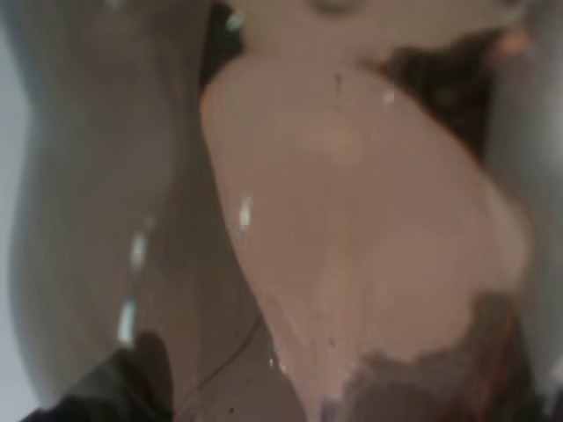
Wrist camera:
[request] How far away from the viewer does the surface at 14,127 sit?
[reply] about 30.8 cm
